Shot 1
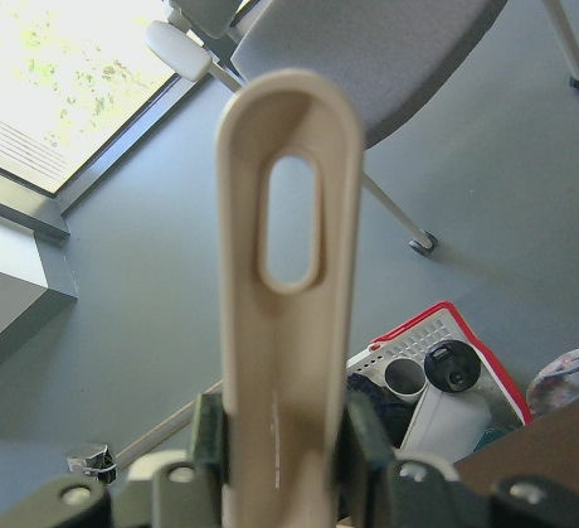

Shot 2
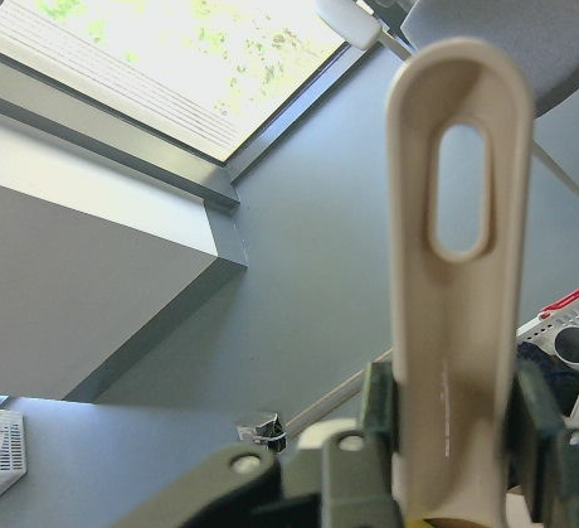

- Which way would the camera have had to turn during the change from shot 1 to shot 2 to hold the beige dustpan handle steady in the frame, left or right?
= right
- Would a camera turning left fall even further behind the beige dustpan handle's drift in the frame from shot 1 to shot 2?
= yes
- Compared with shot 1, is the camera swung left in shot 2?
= yes
